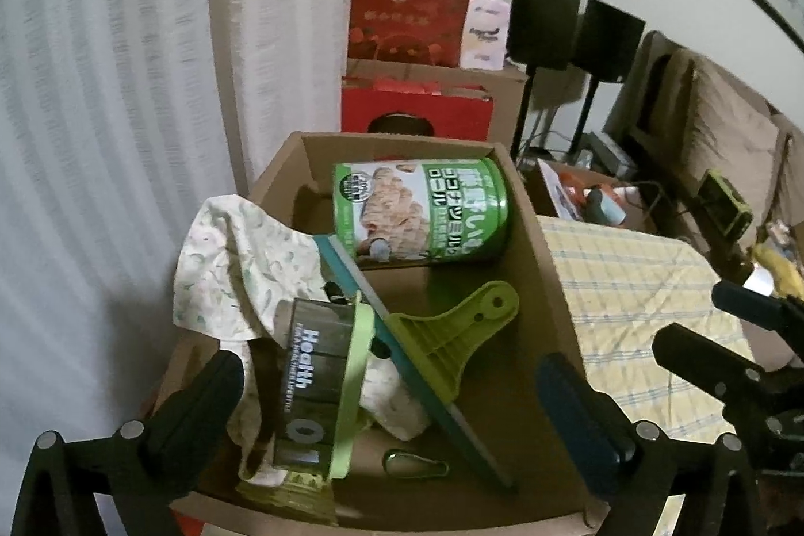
Q1. What's the real length of the green-and-white can, longest dimension?
(A) 27.7 centimeters (B) 14.4 centimeters (C) 53.1 centimeters
A1. B

Q2. Distance of the yellow checked cloth located at (627,283) relative to the brown cardboard box located at (505,85)?
(A) 46.3 centimeters (B) 96.7 centimeters
A2. A

Q3. How broad is the green-and-white can?
(A) 8.8 centimeters (B) 18.2 centimeters
A3. A

Q4. The brown cardboard box located at (505,85) — depth?
(A) 62.8 centimeters (B) 137.8 centimeters (C) 302.1 centimeters (D) 28.6 centimeters
A4. A

Q5. From the camera, how far is the green-and-white can?
(A) 14.9 centimeters (B) 28.0 centimeters (C) 52.6 centimeters
A5. B

